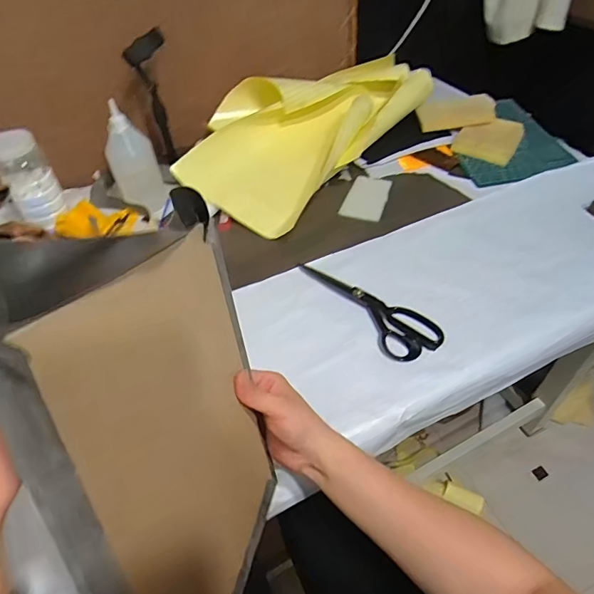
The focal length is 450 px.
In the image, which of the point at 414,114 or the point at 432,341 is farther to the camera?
the point at 414,114

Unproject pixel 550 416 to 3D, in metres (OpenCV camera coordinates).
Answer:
(0.694, 0.326, 1.232)

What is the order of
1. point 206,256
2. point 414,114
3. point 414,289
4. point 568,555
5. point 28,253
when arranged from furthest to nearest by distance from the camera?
point 568,555 > point 414,114 > point 414,289 > point 206,256 > point 28,253

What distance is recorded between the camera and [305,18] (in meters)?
0.904

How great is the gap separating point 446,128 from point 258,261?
0.494 m

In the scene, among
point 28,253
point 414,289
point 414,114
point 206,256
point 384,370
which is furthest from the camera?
point 414,114

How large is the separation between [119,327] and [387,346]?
15.93 inches

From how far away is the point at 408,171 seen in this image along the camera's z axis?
883mm

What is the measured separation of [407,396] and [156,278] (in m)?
0.373

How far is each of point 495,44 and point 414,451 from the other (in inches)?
42.74

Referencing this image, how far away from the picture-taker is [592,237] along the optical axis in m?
0.779

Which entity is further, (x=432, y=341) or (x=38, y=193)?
(x=38, y=193)

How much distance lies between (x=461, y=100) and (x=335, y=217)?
1.453ft

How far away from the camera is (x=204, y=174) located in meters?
0.779

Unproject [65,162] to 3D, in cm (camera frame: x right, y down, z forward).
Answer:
(-45.0, -26.2, 87.4)

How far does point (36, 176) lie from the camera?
2.401 feet

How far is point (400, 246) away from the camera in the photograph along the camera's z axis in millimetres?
739

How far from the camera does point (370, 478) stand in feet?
1.411

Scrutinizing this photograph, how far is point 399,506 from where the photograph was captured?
0.416 metres

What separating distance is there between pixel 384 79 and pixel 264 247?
1.606ft

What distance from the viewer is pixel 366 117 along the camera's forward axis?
35.07 inches

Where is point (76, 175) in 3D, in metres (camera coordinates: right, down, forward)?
(-0.438, -0.241, 0.896)

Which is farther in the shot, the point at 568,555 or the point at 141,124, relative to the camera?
the point at 568,555
